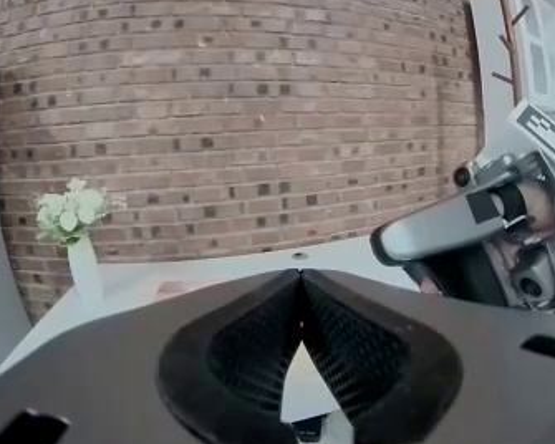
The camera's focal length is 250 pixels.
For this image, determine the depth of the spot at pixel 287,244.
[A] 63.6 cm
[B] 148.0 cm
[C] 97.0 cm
[C] 97.0 cm
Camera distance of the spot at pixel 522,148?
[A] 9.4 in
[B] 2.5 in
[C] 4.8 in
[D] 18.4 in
[C] 4.8 in
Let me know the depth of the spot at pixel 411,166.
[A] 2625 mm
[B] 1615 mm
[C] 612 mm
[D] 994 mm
[D] 994 mm
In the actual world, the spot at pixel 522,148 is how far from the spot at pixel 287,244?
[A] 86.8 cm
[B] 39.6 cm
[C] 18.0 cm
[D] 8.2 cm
[A] 86.8 cm
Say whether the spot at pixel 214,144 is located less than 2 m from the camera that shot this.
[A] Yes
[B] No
[A] Yes
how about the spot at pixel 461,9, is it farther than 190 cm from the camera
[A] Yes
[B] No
[B] No
